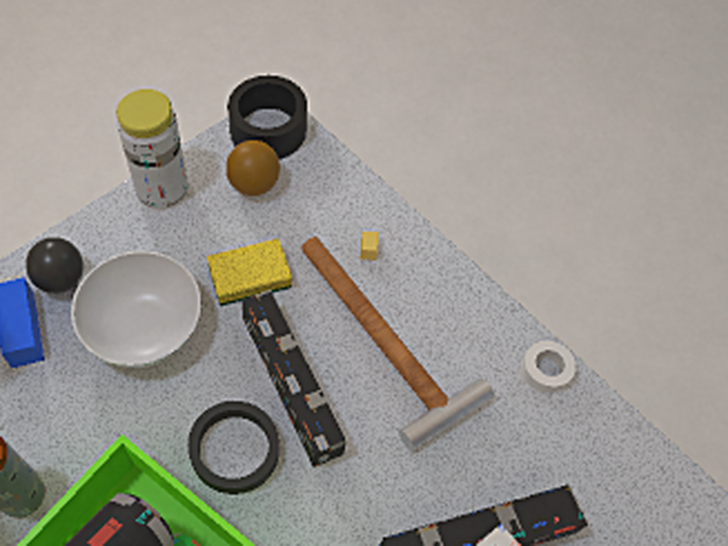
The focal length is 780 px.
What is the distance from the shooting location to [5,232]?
1915 mm

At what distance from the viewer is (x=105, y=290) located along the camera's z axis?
2.905 feet

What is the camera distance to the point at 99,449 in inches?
31.79

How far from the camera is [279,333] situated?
849 millimetres

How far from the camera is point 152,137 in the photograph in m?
0.865

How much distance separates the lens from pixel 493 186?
2114 mm

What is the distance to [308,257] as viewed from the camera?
0.941 meters

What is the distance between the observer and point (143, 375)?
2.812ft

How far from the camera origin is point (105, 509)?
0.663 metres
